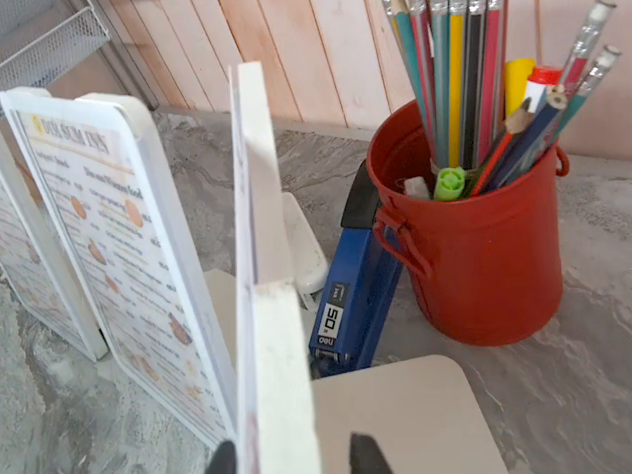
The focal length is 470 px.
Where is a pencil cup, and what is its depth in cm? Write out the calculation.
Pixel: (478, 248)
Edge pixels: (375, 220), (557, 229)
Size in pixels = √((557 - 375)² + (229 - 220)²) = 182 px
Actual size ≈ 9.6 cm
Depth = focal length × actual size / size in pixels = 470 × 9.6 / 182 = 24.8 cm
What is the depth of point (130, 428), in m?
0.355
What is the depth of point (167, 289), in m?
0.238
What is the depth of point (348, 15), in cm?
45.4
